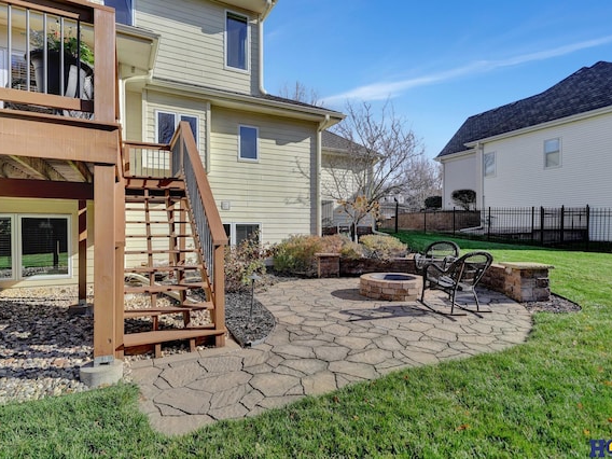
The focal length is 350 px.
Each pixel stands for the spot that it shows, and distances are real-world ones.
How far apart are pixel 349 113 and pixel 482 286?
9263 millimetres

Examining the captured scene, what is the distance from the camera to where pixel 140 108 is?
8.65 metres

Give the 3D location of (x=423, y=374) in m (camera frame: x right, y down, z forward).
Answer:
(1.08, 1.33, 3.19)

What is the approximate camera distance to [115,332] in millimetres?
3673

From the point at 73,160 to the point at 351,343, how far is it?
3.39m

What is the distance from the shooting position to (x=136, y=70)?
25.8ft

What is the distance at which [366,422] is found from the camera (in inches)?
97.0

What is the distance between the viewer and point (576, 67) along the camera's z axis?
17865mm

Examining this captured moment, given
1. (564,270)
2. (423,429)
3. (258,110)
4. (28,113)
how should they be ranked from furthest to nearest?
1. (258,110)
2. (564,270)
3. (28,113)
4. (423,429)

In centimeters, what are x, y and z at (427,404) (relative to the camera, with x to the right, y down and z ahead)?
(93, 135, 268)

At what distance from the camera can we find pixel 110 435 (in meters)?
2.38

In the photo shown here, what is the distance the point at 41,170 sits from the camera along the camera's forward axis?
552 cm

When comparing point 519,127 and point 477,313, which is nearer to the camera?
point 477,313

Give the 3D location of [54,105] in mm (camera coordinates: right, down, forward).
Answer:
(-2122, -1051, 3010)

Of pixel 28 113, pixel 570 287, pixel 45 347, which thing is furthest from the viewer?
pixel 570 287

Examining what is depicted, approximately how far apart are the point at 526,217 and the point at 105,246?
17605mm

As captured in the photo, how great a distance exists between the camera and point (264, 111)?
391 inches

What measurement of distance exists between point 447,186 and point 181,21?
18.5m

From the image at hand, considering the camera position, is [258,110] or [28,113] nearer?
[28,113]

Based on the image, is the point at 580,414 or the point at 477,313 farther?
the point at 477,313

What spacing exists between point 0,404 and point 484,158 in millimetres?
21079

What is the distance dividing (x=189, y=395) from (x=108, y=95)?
8.92 feet

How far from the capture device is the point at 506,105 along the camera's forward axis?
21155 millimetres
